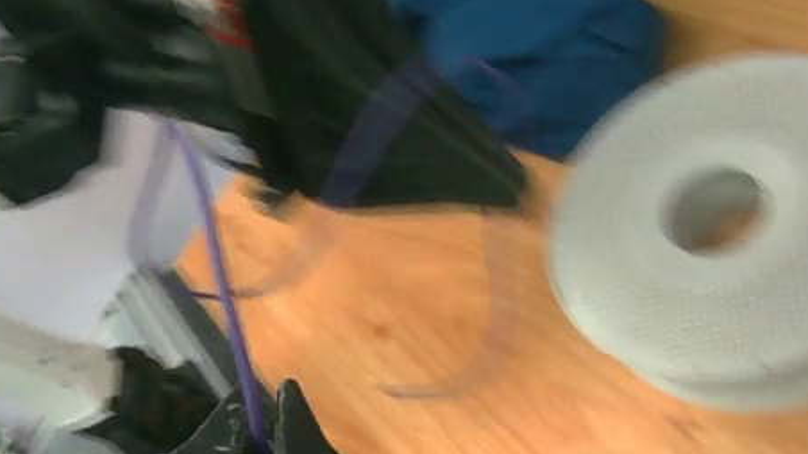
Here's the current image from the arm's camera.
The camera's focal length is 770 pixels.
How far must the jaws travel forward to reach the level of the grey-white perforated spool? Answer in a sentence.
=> For the fingertips to be even with the grey-white perforated spool, the arm must advance 206 mm.
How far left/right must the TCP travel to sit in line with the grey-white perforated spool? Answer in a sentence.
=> Laterally, the grey-white perforated spool lies away from the gripper tips by 249 mm right.
